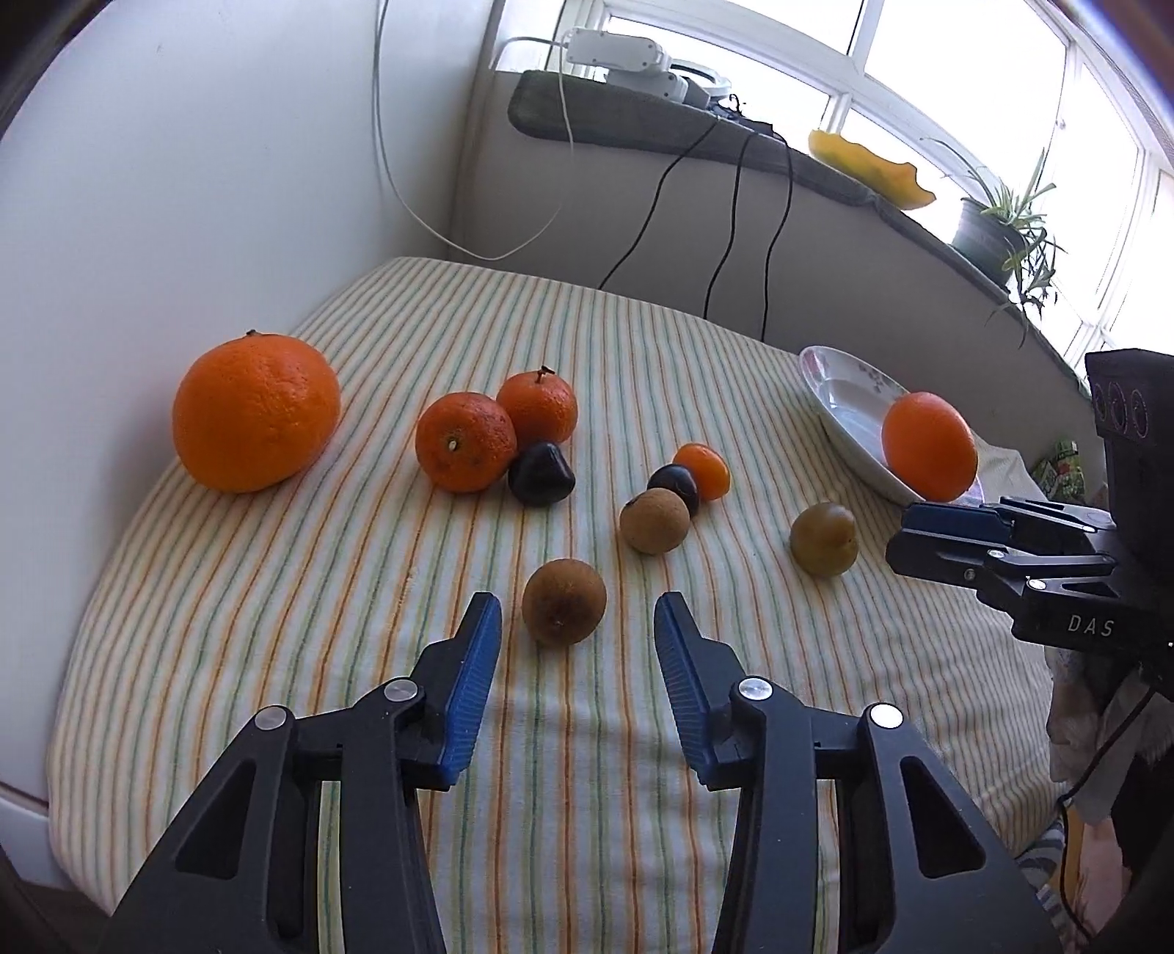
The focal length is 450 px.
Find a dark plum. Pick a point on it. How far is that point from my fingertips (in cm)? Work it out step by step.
Where the fingertips would meet: at (577, 606), depth ≈ 13.1 cm
Dark plum: at (541, 473), depth ≈ 17.1 cm
Forward = object depth - fingertip depth = 17.1 - 13.1 = 4.0 cm
Right of the fingertips ≈ -1.4 cm
Down from the fingertips ≈ -4.0 cm
Straight-line distance = sqrt(forward^2 + right^2 + down^2) = sqrt(4.0^2 + (-1.4)^2 + (-4.0)^2) = 5.8 cm
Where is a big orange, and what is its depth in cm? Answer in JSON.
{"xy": [254, 410], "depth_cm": 12.3}
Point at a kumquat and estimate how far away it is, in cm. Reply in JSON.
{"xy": [704, 470], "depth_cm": 19.4}
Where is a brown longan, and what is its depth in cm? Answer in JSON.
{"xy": [654, 519], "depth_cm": 16.0}
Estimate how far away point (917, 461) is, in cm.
22.1
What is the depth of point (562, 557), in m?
0.16
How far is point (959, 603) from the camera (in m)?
0.19
